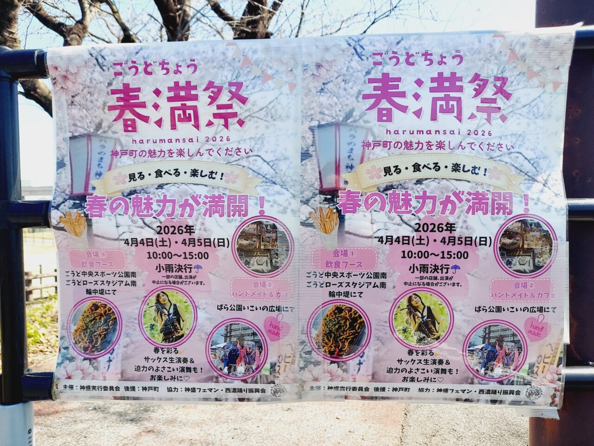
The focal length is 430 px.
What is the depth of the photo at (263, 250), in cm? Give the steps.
Endpoints: (263, 219), (263, 274)
Actual size ≈ 6.4 cm
Size in pixels = 274 - 219 = 55 px
Distance from the camera = focal length × actual size / size in pixels = 430 × 6.4 / 55 = 50.0 cm
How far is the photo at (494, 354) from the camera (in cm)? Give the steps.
Endpoints: (462, 350), (527, 350)
Actual size ≈ 7.3 cm
Size in pixels = 527 - 462 = 65 px
Distance from the camera = focal length × actual size / size in pixels = 430 × 7.3 / 65 = 48.3 cm
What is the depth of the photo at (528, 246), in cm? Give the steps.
Endpoints: (525, 218), (525, 275)
Actual size ≈ 6.4 cm
Size in pixels = 275 - 218 = 57 px
Distance from the camera = focal length × actual size / size in pixels = 430 × 6.4 / 57 = 48.3 cm
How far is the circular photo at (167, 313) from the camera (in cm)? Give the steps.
Endpoints: (167, 286), (167, 346)
Actual size ≈ 7.1 cm
Size in pixels = 346 - 286 = 60 px
Distance from the camera = focal length × actual size / size in pixels = 430 × 7.1 / 60 = 50.9 cm
